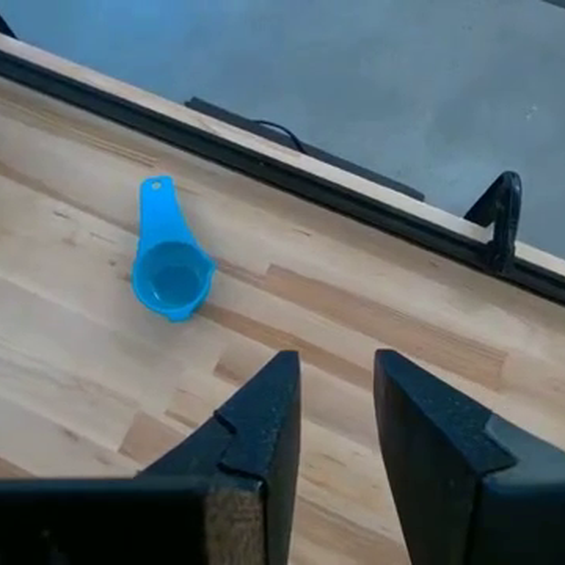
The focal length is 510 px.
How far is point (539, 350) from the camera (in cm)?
45.2
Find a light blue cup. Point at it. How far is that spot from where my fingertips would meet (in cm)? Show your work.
Where the fingertips would meet: at (343, 370), depth ≈ 10.9 cm
Light blue cup: at (174, 266), depth ≈ 44.5 cm
Ahead = object depth − fingertip depth = 44.5 − 10.9 = 33.6 cm
Right of the fingertips ≈ -11.5 cm
Down from the fingertips ≈ -3.4 cm
Distance = √(ahead² + right² + down²) = √(33.6² + (-11.5)² + (-3.4)²) = 35.7 cm
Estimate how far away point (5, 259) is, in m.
0.47
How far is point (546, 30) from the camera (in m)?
1.56
